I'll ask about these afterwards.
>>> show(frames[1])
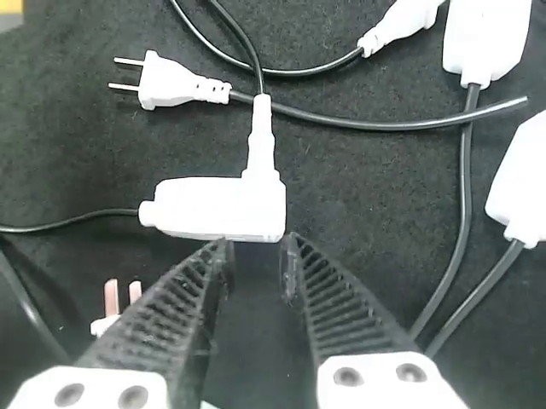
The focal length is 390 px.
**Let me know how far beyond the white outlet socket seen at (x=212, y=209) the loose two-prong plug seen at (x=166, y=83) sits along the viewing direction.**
0.028 metres.

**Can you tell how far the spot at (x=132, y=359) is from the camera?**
0.080 metres.

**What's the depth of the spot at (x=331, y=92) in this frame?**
0.180 metres.

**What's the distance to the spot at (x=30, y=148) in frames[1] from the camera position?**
0.176 metres.

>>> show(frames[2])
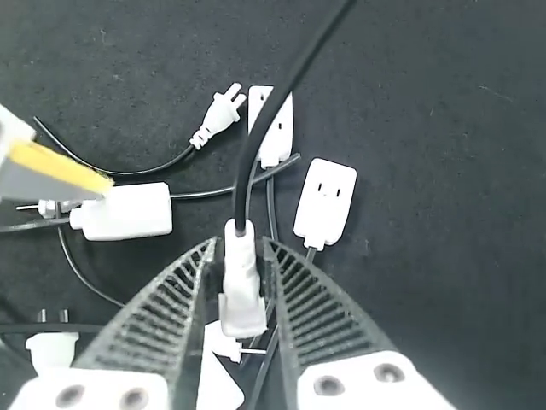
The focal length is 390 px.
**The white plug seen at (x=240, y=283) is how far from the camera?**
0.124 metres.

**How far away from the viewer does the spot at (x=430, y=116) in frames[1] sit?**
0.178 metres.

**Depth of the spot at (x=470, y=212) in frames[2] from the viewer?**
0.257 metres.

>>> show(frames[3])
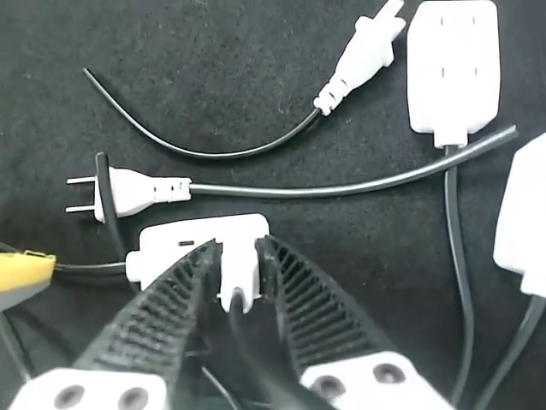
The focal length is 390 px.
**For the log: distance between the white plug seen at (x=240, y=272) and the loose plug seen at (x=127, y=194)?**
0.067 metres.

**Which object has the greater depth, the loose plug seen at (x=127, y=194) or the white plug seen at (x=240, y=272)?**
The loose plug.

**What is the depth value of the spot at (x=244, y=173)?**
0.167 metres.

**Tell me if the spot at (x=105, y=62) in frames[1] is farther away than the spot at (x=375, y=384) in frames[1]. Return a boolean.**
True

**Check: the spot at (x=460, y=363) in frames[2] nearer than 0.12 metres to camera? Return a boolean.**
False

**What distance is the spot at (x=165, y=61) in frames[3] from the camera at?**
0.182 metres.

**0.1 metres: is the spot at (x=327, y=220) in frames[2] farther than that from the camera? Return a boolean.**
True

